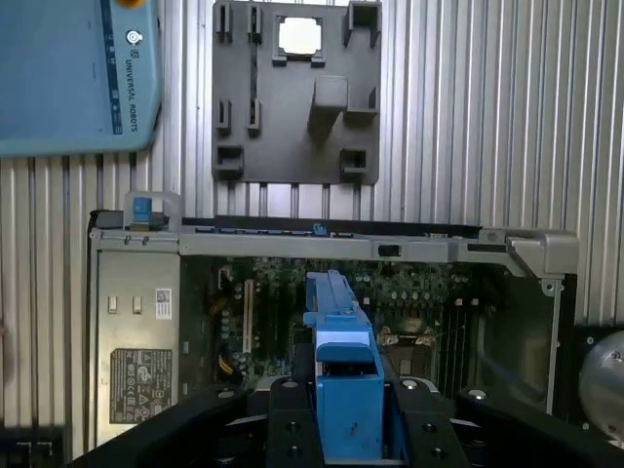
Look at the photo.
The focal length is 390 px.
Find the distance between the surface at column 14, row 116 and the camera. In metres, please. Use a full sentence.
From the lens, the surface at column 14, row 116 is about 0.431 m away.
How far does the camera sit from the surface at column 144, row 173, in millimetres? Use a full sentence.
The distance between the lens and the surface at column 144, row 173 is 466 mm.
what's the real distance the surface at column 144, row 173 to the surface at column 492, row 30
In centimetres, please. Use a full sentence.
The distance separating the surface at column 144, row 173 and the surface at column 492, row 30 is roughly 47.6 cm.
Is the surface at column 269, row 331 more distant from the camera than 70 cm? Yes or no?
No.
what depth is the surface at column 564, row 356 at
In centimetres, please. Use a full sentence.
In this image, the depth of the surface at column 564, row 356 is roughly 33.6 cm.
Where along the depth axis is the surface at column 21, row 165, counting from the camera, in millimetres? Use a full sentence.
The surface at column 21, row 165 lies at roughly 466 mm from the camera.
